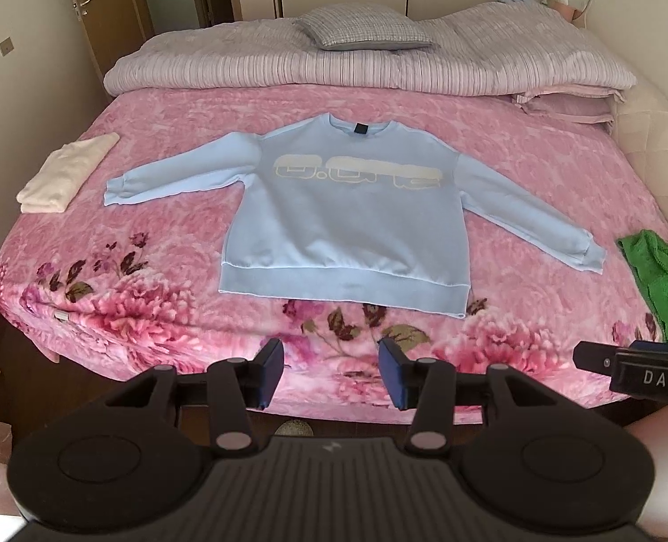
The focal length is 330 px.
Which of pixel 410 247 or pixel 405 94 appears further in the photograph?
pixel 405 94

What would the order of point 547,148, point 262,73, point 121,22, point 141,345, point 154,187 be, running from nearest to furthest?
point 141,345 → point 154,187 → point 547,148 → point 262,73 → point 121,22

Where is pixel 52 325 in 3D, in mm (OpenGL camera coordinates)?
(-617, -121, -525)

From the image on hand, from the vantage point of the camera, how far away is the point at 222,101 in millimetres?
895

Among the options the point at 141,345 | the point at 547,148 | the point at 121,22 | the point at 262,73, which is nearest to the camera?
the point at 141,345

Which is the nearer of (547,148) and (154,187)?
(154,187)

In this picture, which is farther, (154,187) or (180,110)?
(180,110)

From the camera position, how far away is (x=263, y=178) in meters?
0.65

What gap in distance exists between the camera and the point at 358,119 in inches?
31.83

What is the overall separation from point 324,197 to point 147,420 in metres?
0.59

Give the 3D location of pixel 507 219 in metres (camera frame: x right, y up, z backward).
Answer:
(0.356, 0.104, -0.608)

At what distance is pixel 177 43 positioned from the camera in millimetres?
982

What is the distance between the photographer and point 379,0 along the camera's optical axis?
1654mm

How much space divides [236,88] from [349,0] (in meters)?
1.49

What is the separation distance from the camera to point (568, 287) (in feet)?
1.67

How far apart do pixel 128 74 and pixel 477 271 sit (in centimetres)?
131.0

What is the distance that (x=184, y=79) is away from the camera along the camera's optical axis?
2.959ft

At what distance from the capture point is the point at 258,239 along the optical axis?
557 mm

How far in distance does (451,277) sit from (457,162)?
34.6 centimetres

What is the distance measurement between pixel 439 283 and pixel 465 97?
2.368 feet

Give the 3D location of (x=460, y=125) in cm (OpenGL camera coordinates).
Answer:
(34.8, 40.0, -80.0)

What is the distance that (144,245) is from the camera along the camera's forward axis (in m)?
0.57
